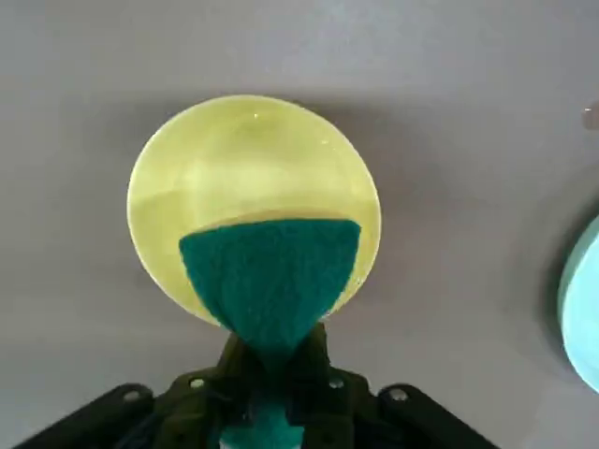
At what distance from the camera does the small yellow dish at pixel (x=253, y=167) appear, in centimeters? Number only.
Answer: 19.7
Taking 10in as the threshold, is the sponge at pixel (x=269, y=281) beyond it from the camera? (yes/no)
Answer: No.
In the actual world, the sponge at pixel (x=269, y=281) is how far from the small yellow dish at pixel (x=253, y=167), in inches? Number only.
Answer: 3.5
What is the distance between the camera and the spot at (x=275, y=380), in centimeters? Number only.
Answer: 12.0
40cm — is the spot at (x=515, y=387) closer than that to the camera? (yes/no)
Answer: Yes.
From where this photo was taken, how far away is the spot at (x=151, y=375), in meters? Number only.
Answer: 0.266
